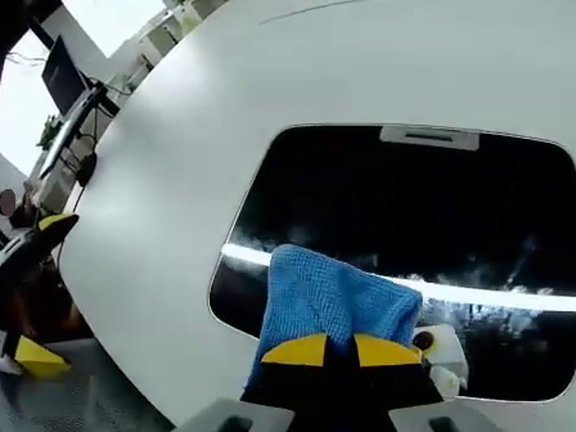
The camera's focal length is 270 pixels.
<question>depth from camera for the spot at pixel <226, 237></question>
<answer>Around 199 millimetres</answer>
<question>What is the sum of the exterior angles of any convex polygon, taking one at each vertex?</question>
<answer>360 degrees</answer>
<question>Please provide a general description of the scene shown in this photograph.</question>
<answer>A gripper with yellow-tipped fingers is holding a blue cloth over a dark, glossy panel with rounded corners. The panel lies on a large white table with a curved edge. Electronic equipment, cables and bright windows are visible in the background at the left.</answer>
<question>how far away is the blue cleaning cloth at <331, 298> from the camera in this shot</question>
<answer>Around 113 millimetres</answer>
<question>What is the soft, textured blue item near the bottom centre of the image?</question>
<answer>A cloth</answer>
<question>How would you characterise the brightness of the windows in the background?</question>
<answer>The windows are overexposed and appear almost entirely white.</answer>
